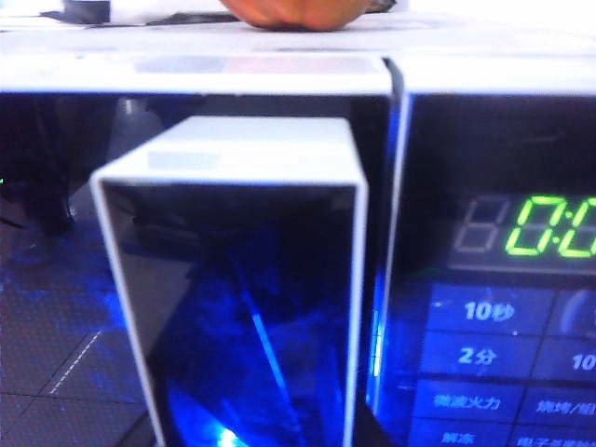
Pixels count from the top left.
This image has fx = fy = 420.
Relative to my fingers, the green display at <549, 228> is on my right.
The approach-axis offset between the TCP and the green display at <549, 228> is 0.016 meters.
The gap between the jaw tips and the door handle at <237, 280> is about 0.049 meters.
In this camera frame, the fingers aim at the green display at <549, 228> once they move up.
